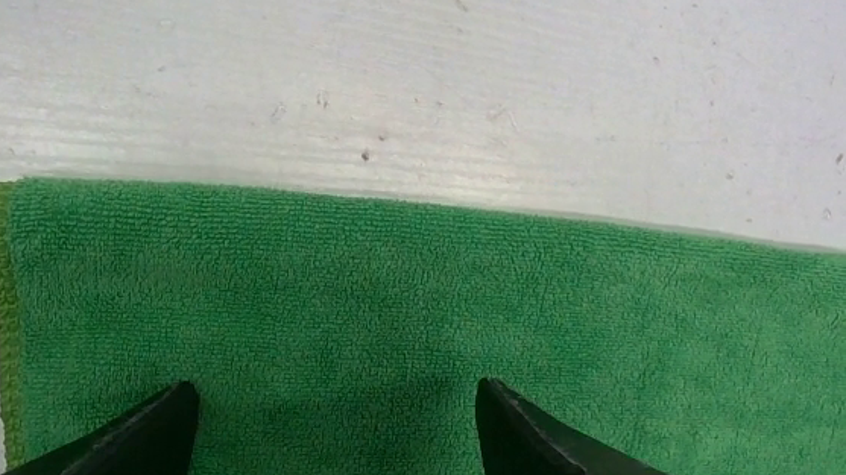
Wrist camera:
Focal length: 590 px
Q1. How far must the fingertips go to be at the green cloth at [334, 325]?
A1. 1.8 centimeters.

